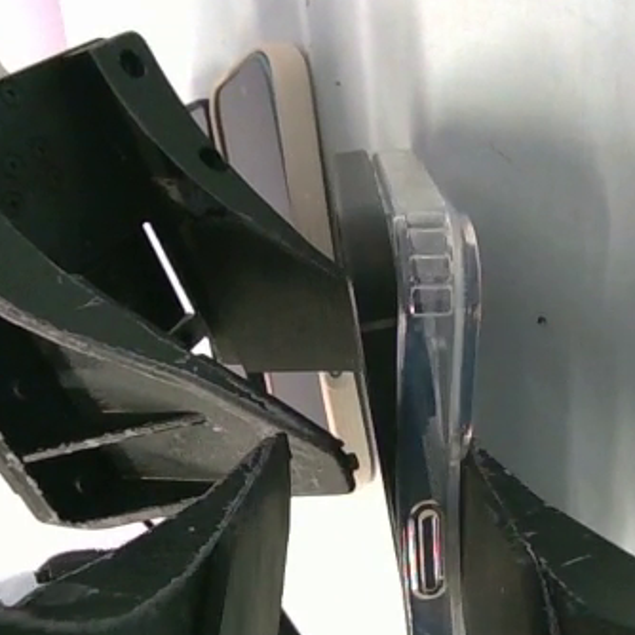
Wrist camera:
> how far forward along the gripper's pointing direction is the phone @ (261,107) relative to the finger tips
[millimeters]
133 mm
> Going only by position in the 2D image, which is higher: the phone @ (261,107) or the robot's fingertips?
the phone @ (261,107)
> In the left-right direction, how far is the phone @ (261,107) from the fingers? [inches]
1.4 in to the left
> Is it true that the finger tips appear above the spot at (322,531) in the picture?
yes
